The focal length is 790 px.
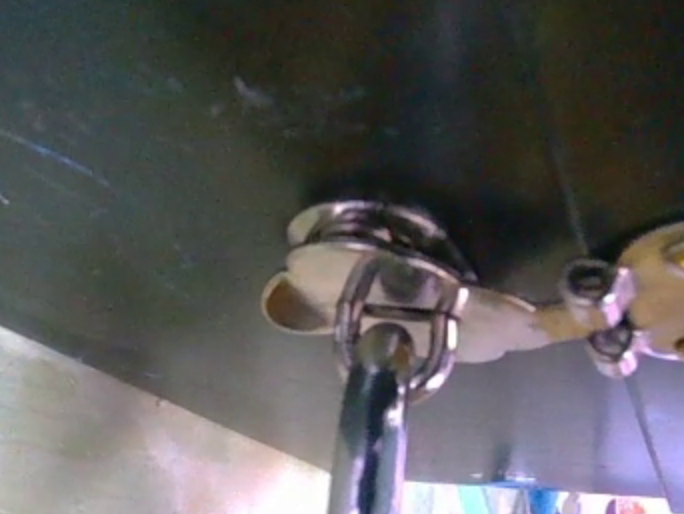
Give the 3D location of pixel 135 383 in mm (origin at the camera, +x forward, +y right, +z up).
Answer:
(114, -30, -18)

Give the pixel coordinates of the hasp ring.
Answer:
(385, 303)

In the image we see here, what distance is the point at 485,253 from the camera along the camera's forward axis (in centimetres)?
6.5

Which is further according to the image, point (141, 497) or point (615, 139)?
point (141, 497)

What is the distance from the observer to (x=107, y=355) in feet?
0.335

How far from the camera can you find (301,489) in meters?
0.160

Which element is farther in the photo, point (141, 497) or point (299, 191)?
point (141, 497)

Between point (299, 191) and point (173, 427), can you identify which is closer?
point (299, 191)

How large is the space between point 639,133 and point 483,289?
0.073ft

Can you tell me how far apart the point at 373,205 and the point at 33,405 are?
0.196 ft

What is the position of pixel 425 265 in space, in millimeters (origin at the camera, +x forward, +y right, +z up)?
(63, 7, -1)

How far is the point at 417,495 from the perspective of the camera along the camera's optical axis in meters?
0.221

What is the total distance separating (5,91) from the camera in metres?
0.053

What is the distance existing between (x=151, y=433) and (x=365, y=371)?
6.2 cm

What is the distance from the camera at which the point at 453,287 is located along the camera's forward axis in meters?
0.066

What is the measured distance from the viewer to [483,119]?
0.167 ft

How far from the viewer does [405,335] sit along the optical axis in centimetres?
7.1
